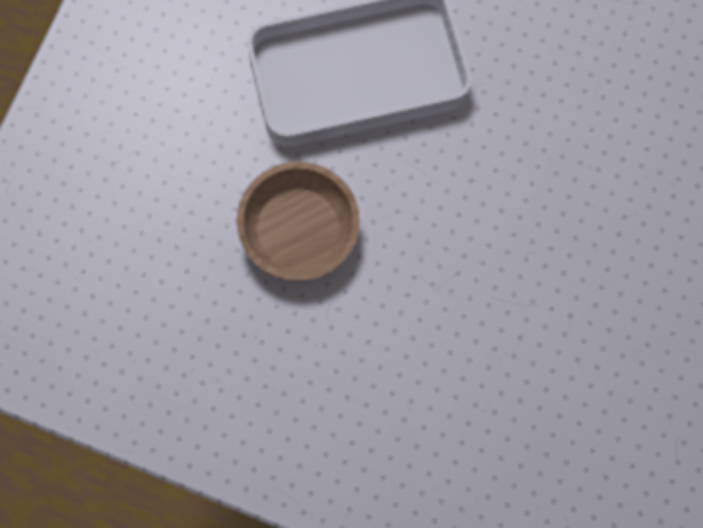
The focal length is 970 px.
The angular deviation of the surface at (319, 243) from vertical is 89 degrees.
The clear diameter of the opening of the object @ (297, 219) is 6 centimetres.
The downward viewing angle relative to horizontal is 76 degrees.
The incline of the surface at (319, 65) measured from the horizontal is 0 degrees.
